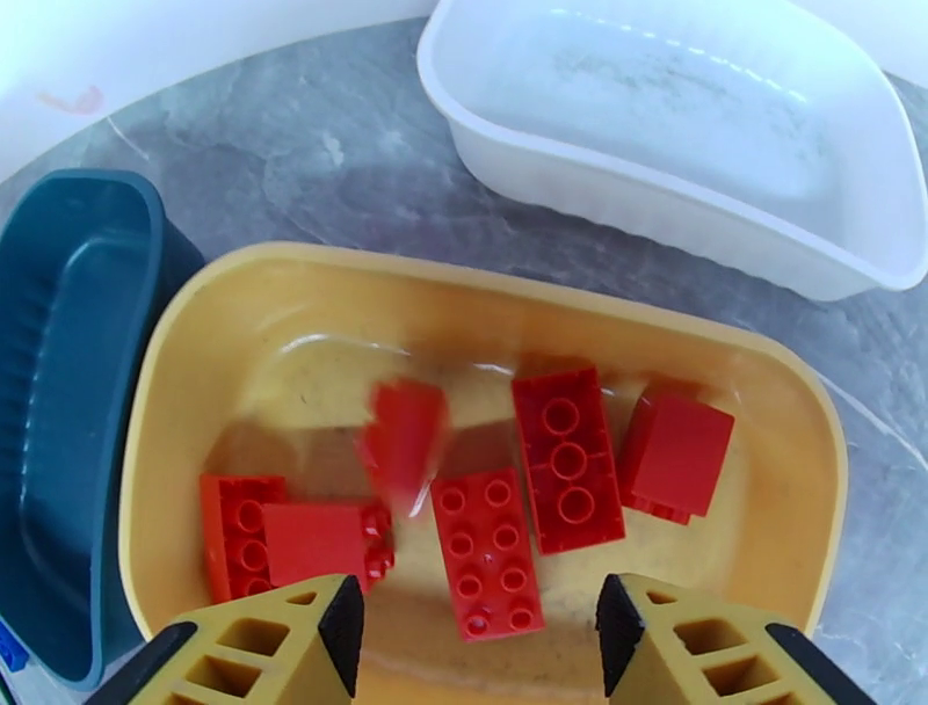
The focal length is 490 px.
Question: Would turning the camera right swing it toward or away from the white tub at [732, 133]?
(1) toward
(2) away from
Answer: 1

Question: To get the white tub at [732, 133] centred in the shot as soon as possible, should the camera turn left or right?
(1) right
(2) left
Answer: 1

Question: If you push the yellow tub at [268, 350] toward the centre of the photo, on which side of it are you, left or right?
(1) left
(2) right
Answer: 1

